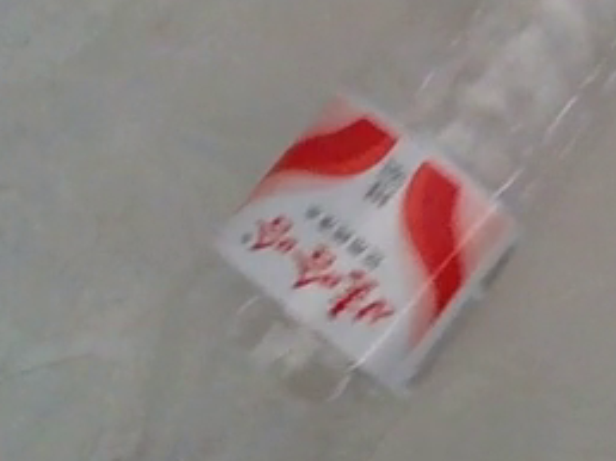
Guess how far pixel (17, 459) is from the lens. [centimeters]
about 27.5 centimeters
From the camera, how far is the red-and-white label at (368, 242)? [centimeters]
about 21.1 centimeters
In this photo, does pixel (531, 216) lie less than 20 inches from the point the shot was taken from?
yes
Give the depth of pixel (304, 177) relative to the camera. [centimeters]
about 21.7 centimeters
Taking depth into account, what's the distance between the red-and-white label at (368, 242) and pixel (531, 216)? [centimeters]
about 8.0 centimeters
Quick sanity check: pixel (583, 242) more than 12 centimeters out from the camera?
yes
